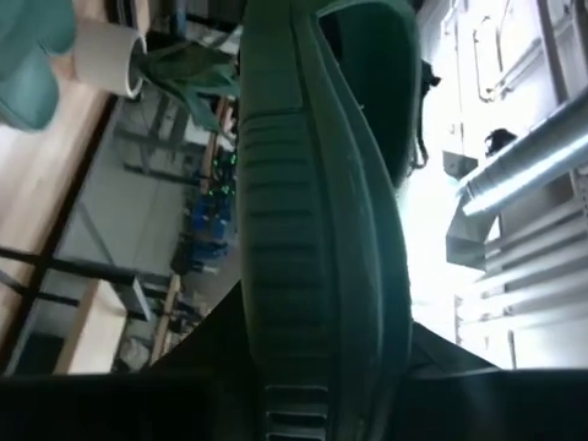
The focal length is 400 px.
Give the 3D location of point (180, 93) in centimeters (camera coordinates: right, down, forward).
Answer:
(-16.9, -18.9, 58.1)

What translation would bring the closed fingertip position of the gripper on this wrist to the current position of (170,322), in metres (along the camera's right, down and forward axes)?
(-0.969, 0.783, 2.964)

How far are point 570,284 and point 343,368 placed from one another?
2.718 m

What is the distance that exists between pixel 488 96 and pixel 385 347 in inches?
159.74

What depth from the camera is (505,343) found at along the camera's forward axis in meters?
2.740

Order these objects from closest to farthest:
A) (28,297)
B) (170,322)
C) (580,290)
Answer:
1. (28,297)
2. (580,290)
3. (170,322)

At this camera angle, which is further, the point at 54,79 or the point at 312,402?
the point at 54,79

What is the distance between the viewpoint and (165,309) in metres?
2.994

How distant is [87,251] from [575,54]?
3840 millimetres

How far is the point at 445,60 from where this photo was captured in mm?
4077

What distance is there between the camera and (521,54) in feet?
10.753

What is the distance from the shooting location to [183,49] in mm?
559

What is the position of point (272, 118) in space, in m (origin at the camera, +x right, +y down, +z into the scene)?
(-0.004, -0.019, 0.075)

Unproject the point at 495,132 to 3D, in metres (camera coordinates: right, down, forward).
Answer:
(1.470, -0.642, 3.007)

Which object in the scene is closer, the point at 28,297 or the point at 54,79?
the point at 54,79

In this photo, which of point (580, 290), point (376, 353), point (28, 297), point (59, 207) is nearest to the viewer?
point (376, 353)

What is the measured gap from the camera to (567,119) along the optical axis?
203.7 centimetres

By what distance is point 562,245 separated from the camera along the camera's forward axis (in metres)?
2.379

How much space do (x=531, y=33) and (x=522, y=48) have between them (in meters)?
0.112

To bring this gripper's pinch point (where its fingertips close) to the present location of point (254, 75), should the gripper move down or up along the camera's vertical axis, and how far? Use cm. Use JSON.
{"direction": "up", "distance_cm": 4.7}

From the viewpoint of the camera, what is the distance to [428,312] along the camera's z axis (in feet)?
10.890

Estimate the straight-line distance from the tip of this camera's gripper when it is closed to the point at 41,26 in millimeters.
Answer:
356

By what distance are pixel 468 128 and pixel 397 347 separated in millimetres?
3954

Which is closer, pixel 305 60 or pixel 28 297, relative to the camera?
pixel 305 60

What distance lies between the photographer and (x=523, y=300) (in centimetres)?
262.0

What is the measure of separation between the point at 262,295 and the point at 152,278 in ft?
11.038

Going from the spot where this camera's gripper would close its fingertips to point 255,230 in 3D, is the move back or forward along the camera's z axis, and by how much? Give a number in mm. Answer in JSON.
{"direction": "back", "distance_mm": 42}
